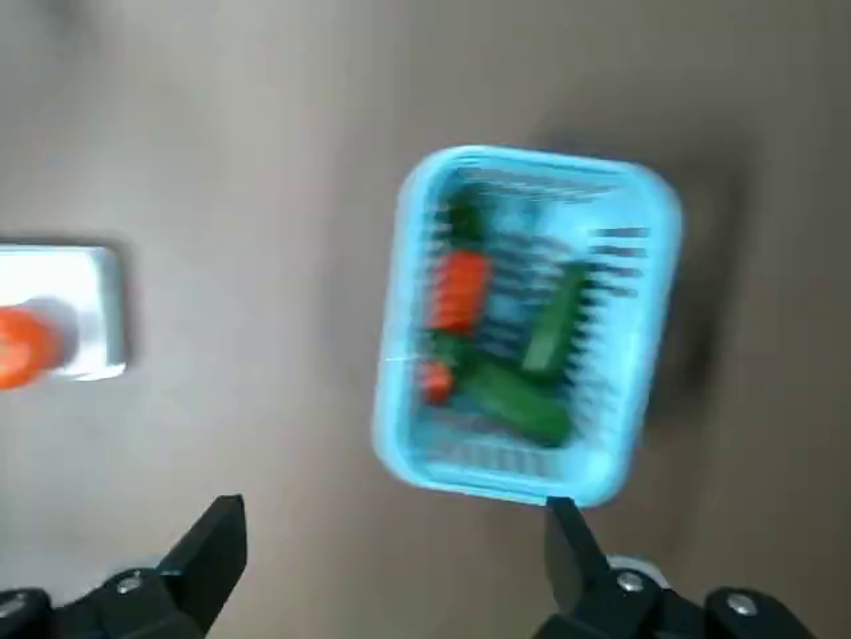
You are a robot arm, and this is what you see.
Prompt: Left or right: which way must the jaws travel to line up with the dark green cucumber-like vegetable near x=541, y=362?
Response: right

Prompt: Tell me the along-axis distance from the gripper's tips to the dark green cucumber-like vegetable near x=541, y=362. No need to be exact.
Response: about 35 centimeters

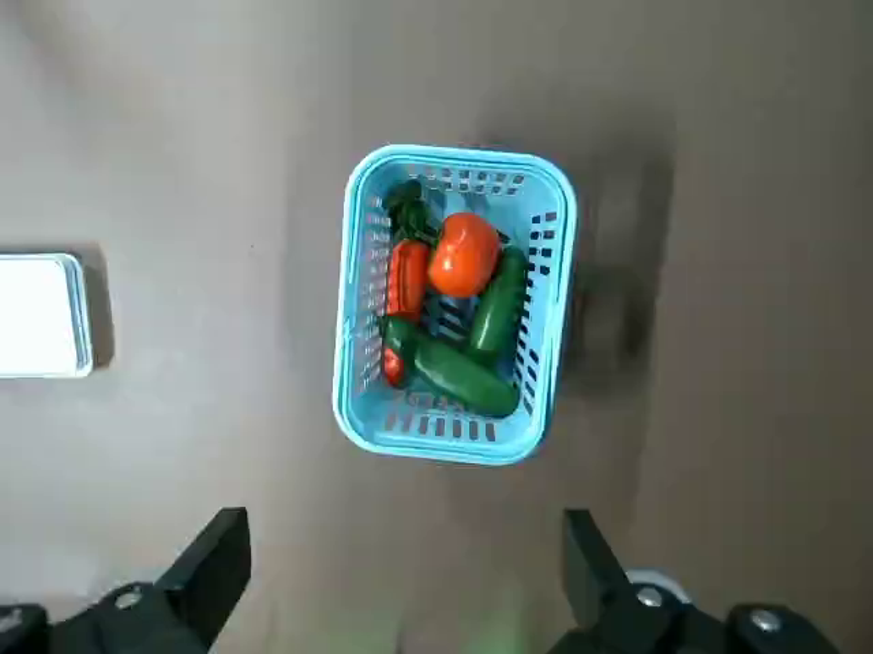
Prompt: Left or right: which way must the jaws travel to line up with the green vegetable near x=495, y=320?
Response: right

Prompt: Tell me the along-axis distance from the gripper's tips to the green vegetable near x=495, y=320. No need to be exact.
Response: about 42 centimeters

